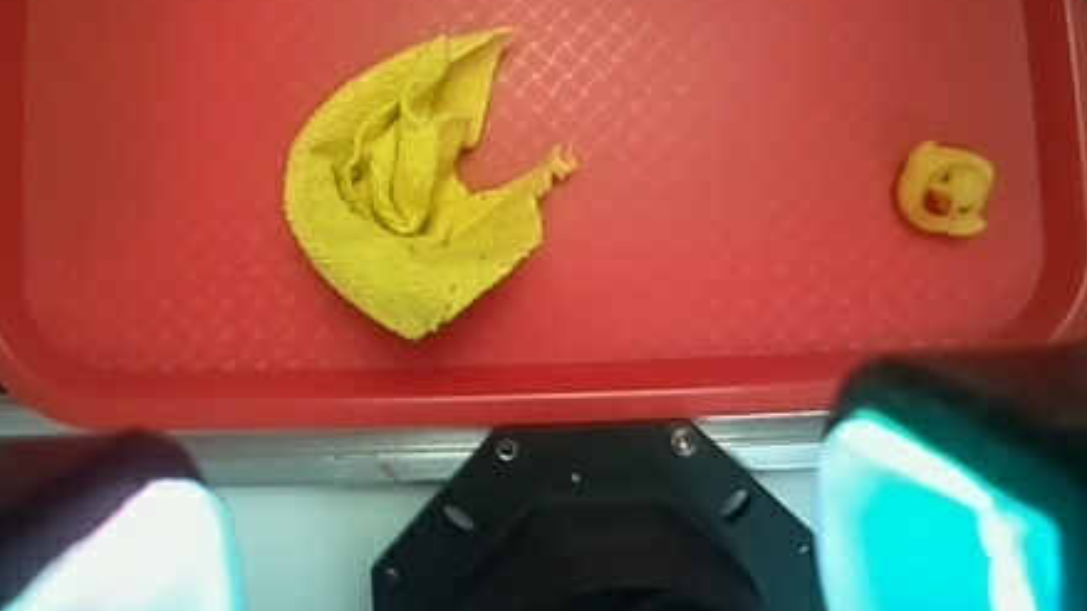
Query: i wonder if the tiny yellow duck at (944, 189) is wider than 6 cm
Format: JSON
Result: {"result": false}
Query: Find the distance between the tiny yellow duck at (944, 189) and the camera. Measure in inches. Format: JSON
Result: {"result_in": 11.6}
